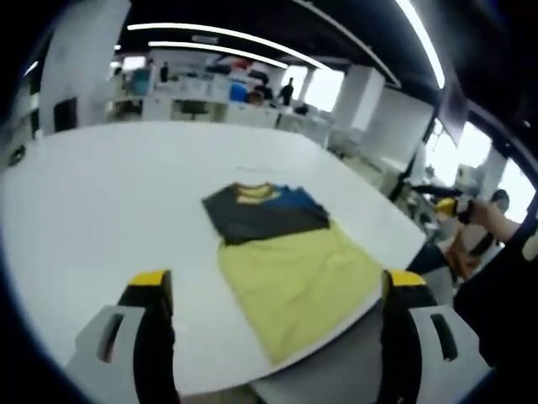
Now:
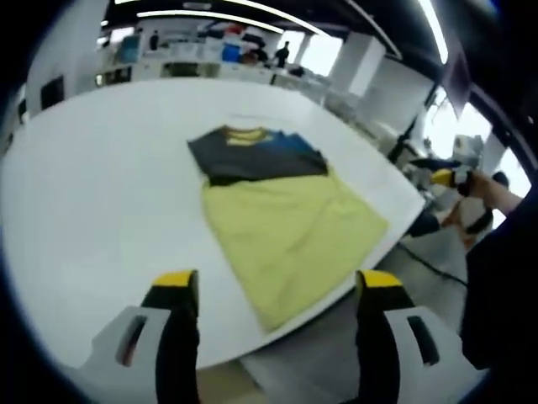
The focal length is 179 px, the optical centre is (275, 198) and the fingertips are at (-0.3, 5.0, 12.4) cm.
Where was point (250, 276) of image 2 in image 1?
[261, 322]
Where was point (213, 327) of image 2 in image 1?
[226, 358]
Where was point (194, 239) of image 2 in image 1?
[210, 292]
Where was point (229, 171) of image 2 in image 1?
[241, 231]
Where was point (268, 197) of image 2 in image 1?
[276, 254]
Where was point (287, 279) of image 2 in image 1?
[292, 323]
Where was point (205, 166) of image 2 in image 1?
[220, 225]
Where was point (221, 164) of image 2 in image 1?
[234, 224]
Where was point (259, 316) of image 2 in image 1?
[267, 350]
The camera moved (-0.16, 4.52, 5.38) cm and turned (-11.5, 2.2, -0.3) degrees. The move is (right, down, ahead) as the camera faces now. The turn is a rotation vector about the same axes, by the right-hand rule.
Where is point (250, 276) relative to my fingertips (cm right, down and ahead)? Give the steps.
Match in image 1: (261, 322)
Lens distortion: too large to triangulate
Depth ≈ 21.5 cm
Right of the camera ≈ -3.2 cm
Down from the camera ≈ 10.1 cm
From the fingertips = (right, down, depth) - fingertips = (-3.2, 10.1, 21.5) - (-0.3, 5.0, 12.4) = (-2.9, 5.1, 9.1) cm
Would closing now pinch that exact spot? no
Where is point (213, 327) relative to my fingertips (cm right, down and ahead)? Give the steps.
Match in image 1: (226, 358)
Lens distortion: too large to triangulate
Depth ≈ 15.4 cm
Right of the camera ≈ -7.1 cm
Down from the camera ≈ 14.7 cm
From the fingertips = (right, down, depth) - fingertips = (-7.1, 14.7, 15.4) - (-0.3, 5.0, 12.4) = (-6.8, 9.7, 3.0) cm
Would closing now pinch that exact spot? no
